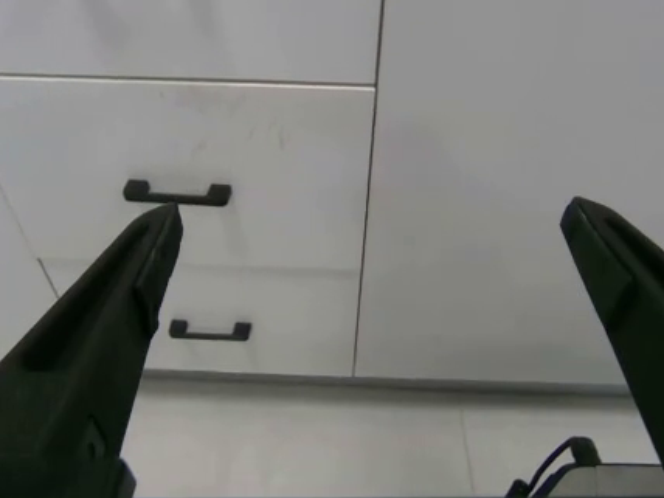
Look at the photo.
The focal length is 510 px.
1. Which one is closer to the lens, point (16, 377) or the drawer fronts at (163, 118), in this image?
point (16, 377)
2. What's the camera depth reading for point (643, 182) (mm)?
491 millimetres
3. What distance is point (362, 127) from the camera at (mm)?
463 millimetres
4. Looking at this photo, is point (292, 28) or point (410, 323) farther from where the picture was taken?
point (410, 323)
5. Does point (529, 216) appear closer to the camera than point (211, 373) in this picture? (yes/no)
yes
